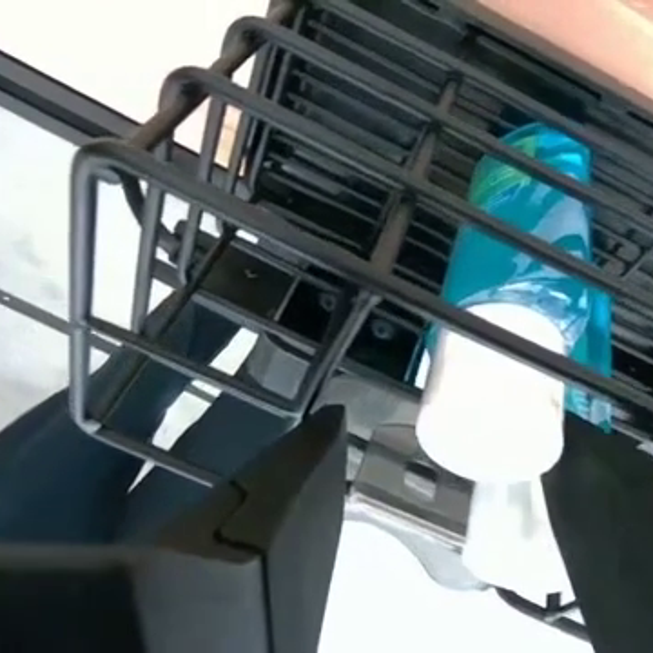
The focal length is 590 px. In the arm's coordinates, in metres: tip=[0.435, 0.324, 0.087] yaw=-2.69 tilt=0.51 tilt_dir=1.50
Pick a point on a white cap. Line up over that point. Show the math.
White cap: pixel (494, 399)
Where the gripper would land: (507, 177)
Offset right in the image: about 0.008 m (as if seen from straight overhead; perspective puts the point's pixel left of the landing spot)
Offset up in the image: about 0.023 m (as if seen from straight overhead; perspective puts the point's pixel below the landing spot)
Image right, in the arm's axes = (cos(yaw), sin(yaw)) = (cos(-2.69), sin(-2.69)) = (-0.900, -0.436)
Image up, in the arm's axes = (-sin(yaw), cos(yaw)) = (0.436, -0.900)
Move = offset right * image right + offset up * image up = 0.008 * (-0.900, -0.436) + 0.023 * (0.436, -0.900) = (0.003, -0.024) m
Goal = tip + move = (0.435, 0.324) + (0.003, -0.024) = (0.438, 0.300) m
Length of the move = sqrt(0.003^2 + (-0.024)^2) = 0.024 m
Lined up already (within 0.02 m)? 0.024 >= 0.02, so no
